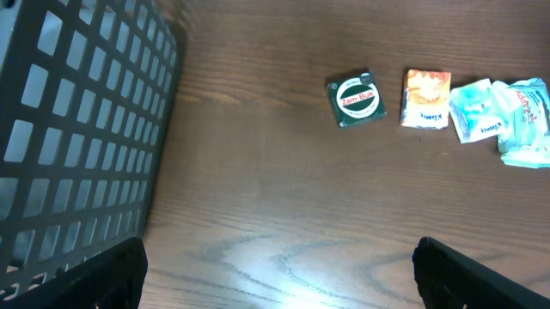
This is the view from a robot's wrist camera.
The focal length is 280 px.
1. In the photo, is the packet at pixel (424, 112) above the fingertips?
yep
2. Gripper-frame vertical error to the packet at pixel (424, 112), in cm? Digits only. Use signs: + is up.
-3.6
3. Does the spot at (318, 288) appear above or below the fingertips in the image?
below
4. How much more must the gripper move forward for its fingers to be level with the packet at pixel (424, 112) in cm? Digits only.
27.9
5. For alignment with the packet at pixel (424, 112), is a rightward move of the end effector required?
yep
